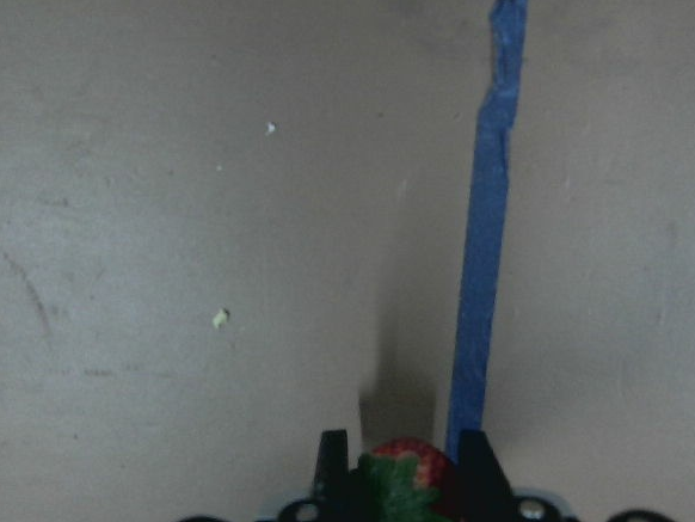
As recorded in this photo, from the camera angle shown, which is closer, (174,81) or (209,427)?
(174,81)

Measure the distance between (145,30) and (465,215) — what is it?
9.5cm

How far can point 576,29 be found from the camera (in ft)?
0.452

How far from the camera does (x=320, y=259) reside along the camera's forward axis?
154 millimetres

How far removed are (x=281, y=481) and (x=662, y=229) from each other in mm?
132

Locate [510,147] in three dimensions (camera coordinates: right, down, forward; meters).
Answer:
(0.043, -0.030, 0.145)

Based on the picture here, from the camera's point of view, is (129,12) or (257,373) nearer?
(129,12)

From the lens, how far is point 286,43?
142 millimetres

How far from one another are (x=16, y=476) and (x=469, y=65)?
18.1 cm

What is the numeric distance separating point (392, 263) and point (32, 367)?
0.110m

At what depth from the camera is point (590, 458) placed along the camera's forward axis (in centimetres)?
16.5

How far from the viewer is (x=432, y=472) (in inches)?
5.30

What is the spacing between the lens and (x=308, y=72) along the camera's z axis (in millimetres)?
143

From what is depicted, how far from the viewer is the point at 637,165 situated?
0.476 feet

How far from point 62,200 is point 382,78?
92 millimetres

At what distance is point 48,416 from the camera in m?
0.168

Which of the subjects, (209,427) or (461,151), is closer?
(461,151)

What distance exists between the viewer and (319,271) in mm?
155

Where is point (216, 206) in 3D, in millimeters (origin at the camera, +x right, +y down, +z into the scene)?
(-35, -15, 152)

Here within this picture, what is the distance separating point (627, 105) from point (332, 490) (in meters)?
0.120

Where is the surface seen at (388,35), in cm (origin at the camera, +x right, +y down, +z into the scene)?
(1.0, -5.7, 14.0)
